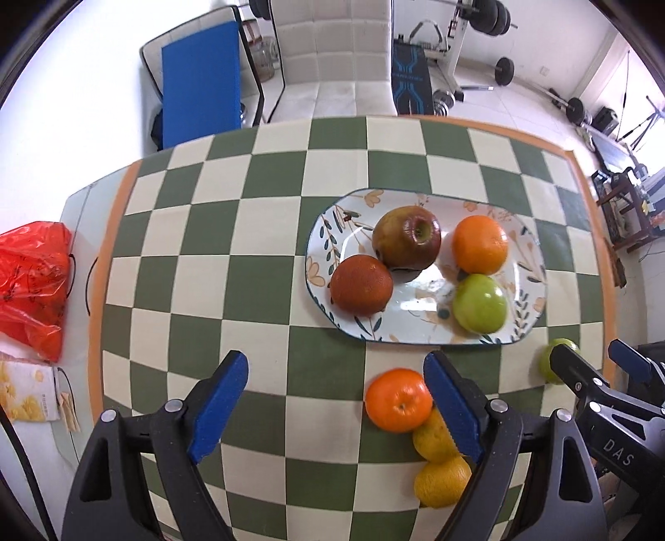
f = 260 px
range offset the spot at [357, 137] behind the spot at [398, 403]: 112 millimeters
the spot at [384, 208] distance to camera: 265 millimeters
distance camera to the spot at [421, 216]: 209 millimeters
deeper of the spot at [150, 271] and the spot at [255, 394]: The spot at [150, 271]
the spot at [398, 403] → the spot at [421, 216] length: 162 millimeters
measured depth of the spot at [464, 275]: 252 millimeters
estimated 3D distance, the spot at [255, 394] to the spot at [464, 275]: 259 millimeters
